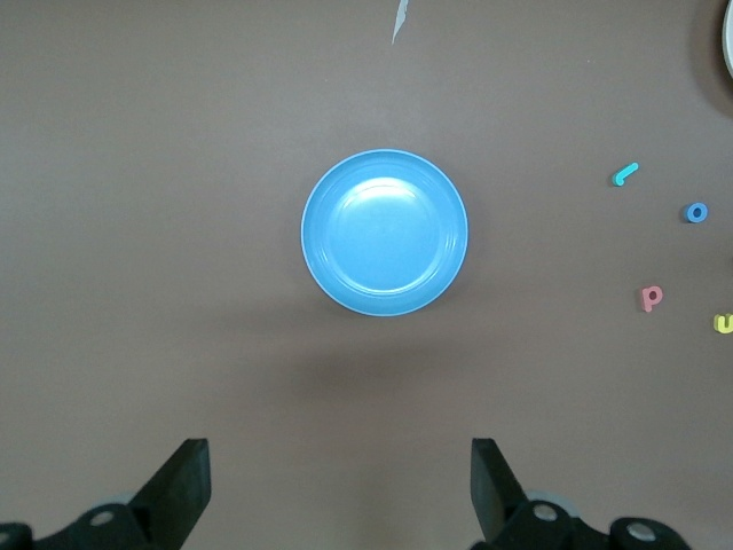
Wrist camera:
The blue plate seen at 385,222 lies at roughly 539 mm from the camera.
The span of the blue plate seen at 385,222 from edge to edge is 197 mm.
